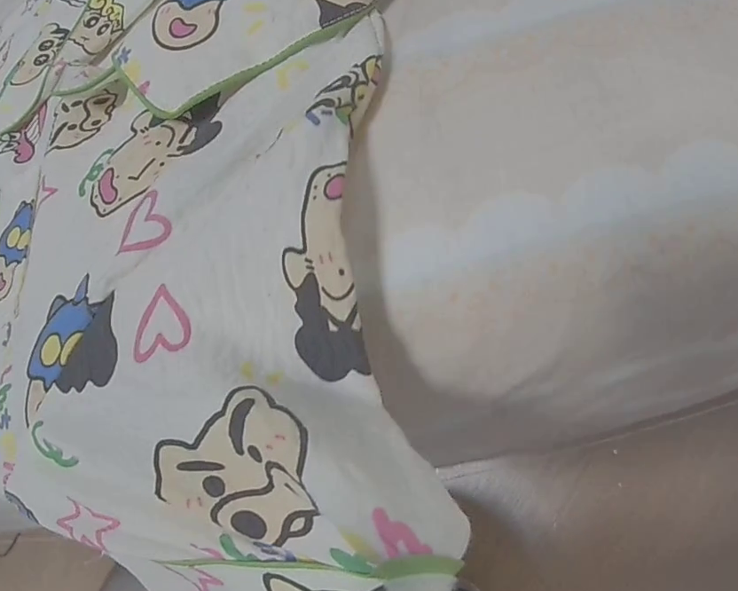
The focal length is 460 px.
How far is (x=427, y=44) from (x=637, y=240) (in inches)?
3.77

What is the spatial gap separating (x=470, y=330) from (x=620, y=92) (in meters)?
0.09

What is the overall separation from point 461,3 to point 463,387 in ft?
0.45

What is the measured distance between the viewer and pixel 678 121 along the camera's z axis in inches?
4.45

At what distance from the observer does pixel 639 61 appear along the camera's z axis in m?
0.12

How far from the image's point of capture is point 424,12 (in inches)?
6.14

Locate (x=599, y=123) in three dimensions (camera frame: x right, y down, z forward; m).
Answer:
(0.065, -0.051, 0.121)

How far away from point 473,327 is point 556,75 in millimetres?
82

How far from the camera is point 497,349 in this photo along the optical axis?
13.4 cm

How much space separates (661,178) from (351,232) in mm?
91

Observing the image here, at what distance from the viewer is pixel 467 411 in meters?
0.16

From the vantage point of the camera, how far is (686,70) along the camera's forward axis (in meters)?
0.12

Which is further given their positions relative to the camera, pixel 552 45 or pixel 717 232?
pixel 552 45

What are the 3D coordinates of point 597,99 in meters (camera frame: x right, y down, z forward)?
(0.066, -0.060, 0.123)

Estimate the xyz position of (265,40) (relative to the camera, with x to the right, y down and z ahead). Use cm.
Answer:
(-3.8, -9.2, 15.6)

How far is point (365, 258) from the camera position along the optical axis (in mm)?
135

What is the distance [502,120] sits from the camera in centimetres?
13.2

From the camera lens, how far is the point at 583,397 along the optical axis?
156 mm

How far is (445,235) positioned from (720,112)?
3.60 inches

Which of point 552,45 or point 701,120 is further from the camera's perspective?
point 552,45
